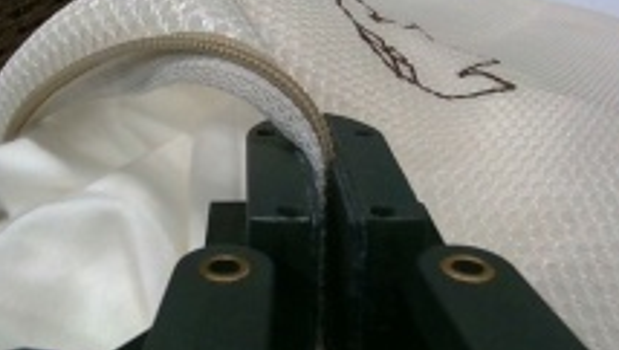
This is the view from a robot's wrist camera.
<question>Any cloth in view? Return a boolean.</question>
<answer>True</answer>
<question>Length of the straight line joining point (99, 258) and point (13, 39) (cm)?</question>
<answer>21 cm.</answer>
